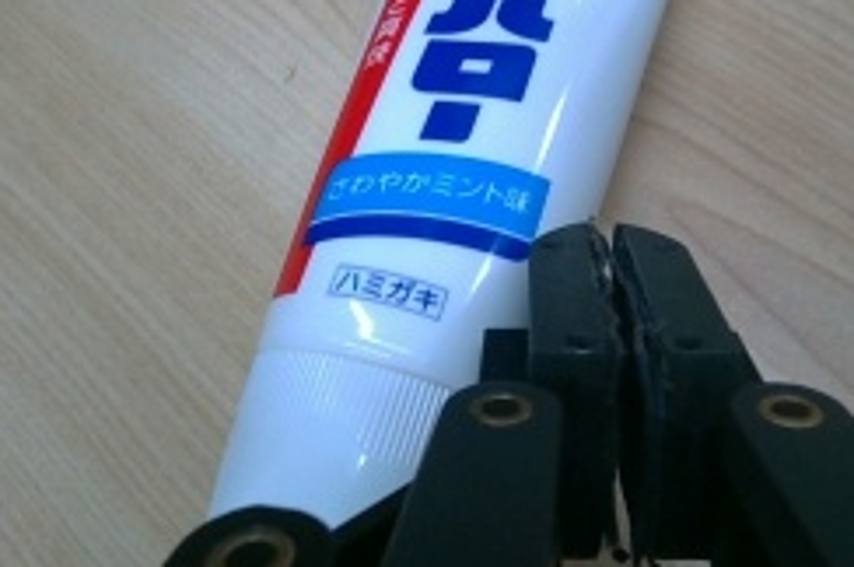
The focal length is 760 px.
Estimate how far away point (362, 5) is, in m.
0.16
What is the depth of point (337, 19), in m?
0.16
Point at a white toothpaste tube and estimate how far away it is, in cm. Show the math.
Pixel: (474, 145)
Edge pixels: (332, 140), (563, 223)
Size in the image = √((563 - 332)² + (223 - 140)²) = 245 px
Real size ≈ 3.7 cm
Distance = focal length · real size / size in the image = 760 · 3.7 / 245 = 11.5 cm
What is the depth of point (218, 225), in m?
0.14
